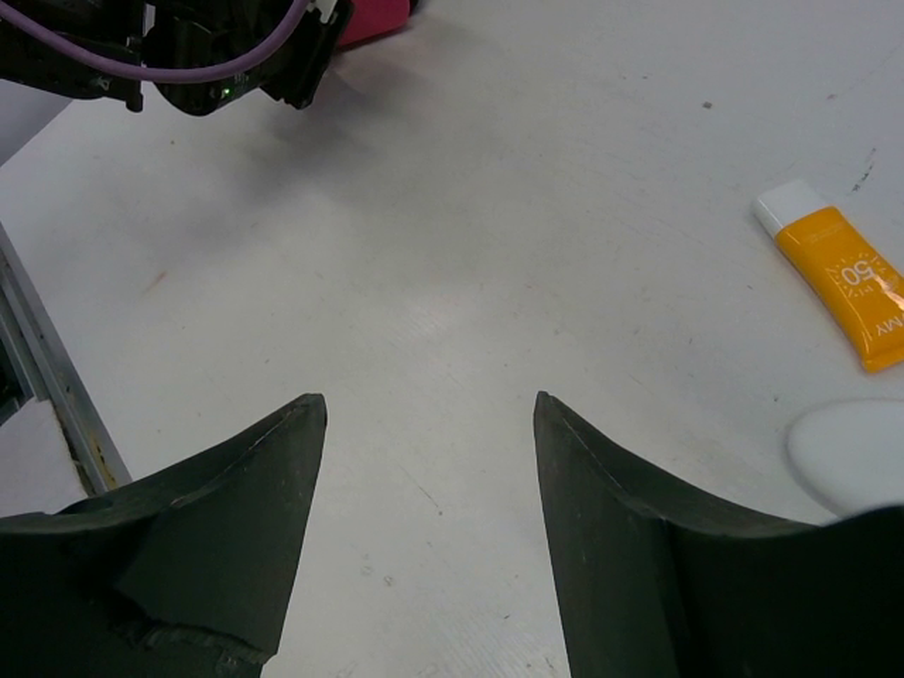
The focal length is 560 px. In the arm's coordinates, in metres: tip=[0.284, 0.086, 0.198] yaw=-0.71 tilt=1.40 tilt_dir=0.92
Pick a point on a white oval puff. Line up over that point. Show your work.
White oval puff: at (851, 455)
Spot straight below the gripper: (544, 530)
Offset right in the image: about 0.153 m
Offset up in the image: about 0.025 m
Image right, in the arm's axes = (cos(yaw), sin(yaw)) = (cos(-0.71), sin(-0.71)) = (0.758, -0.652)
Image up, in the arm's axes = (-sin(yaw), cos(yaw)) = (0.652, 0.758)
Move = offset right * image right + offset up * image up = 0.153 * (0.758, -0.652) + 0.025 * (0.652, 0.758) = (0.132, -0.081) m
Target = tip + move = (0.284, 0.086) + (0.132, -0.081) = (0.416, 0.005) m
Length of the move = sqrt(0.132^2 + (-0.081)^2) = 0.155 m
Lined up before moving (within 0.02 m)? 0.155 >= 0.02, so no
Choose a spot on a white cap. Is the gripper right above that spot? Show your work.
White cap: at (788, 206)
Spot straight below the gripper: (544, 530)
Offset right in the image: about 0.158 m
Offset up in the image: about 0.163 m
Image right, in the arm's axes = (cos(yaw), sin(yaw)) = (cos(-0.71), sin(-0.71)) = (0.758, -0.652)
Image up, in the arm's axes = (-sin(yaw), cos(yaw)) = (0.652, 0.758)
Move = offset right * image right + offset up * image up = 0.158 * (0.758, -0.652) + 0.163 * (0.652, 0.758) = (0.226, 0.021) m
Target = tip + move = (0.284, 0.086) + (0.226, 0.021) = (0.510, 0.107) m
Length of the move = sqrt(0.226^2 + 0.021^2) = 0.227 m
Lined up (within 0.02 m)? 0.227 >= 0.02, so no
